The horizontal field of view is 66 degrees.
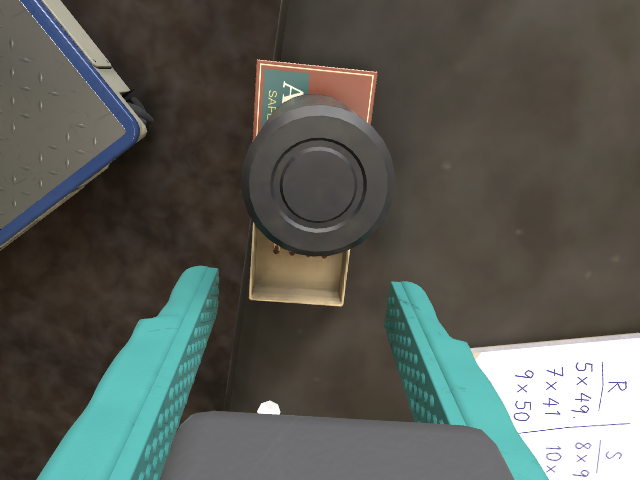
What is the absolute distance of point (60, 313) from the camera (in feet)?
3.338

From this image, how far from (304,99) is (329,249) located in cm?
4.2

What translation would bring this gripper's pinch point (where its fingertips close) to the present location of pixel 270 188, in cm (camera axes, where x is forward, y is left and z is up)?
(-5.7, 0.5, 3.1)

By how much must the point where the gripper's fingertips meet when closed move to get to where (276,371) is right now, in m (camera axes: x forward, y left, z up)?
(0.041, 0.013, -0.036)

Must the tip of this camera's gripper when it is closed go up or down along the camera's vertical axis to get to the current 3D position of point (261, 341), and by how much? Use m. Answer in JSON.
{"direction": "down", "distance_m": 0.022}

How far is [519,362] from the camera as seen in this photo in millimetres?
206

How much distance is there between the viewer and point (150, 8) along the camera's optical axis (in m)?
0.839

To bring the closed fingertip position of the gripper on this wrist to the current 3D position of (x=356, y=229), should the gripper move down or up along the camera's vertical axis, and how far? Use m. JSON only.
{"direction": "up", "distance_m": 0.022}

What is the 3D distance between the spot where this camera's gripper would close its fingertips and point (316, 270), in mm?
26

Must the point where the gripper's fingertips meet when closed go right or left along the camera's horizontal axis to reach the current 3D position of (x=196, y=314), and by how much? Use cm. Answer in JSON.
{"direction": "left", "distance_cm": 2.7}

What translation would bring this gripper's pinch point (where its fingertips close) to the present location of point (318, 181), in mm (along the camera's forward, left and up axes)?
(-57, -5, 32)

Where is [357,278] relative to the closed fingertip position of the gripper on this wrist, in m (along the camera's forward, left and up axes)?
(0.028, -0.020, 0.004)

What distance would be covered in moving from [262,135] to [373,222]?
1.25 inches

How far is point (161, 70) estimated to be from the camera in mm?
872

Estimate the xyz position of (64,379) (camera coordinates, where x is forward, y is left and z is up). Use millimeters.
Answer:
(1068, 550, -300)

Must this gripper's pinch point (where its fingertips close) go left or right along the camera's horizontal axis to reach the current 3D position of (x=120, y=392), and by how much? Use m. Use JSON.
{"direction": "left", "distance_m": 0.034}

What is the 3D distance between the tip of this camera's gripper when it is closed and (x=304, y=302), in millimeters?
17

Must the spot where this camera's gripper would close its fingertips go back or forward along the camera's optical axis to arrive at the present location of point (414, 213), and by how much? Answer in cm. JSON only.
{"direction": "forward", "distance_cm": 2.0}

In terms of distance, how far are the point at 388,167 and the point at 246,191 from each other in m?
0.032

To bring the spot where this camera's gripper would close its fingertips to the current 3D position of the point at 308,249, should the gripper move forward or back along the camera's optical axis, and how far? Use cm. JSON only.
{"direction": "back", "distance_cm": 5.2}
